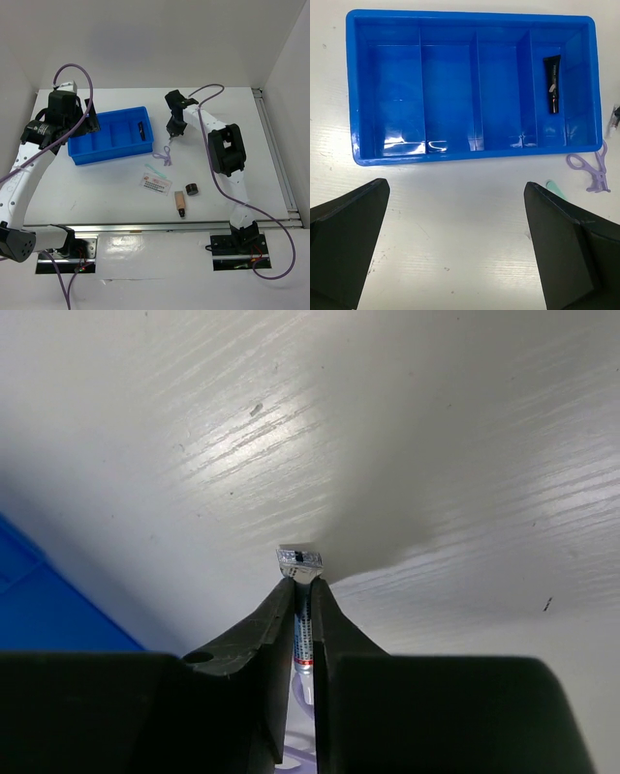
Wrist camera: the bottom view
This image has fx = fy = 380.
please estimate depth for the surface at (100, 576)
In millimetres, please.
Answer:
176 mm
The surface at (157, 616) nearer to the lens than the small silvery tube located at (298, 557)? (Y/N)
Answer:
N
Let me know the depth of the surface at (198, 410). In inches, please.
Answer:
5.0 in
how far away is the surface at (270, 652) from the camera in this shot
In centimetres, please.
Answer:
7.9 cm
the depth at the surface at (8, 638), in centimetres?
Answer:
14.9 cm
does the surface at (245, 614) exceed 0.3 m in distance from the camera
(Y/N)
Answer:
N
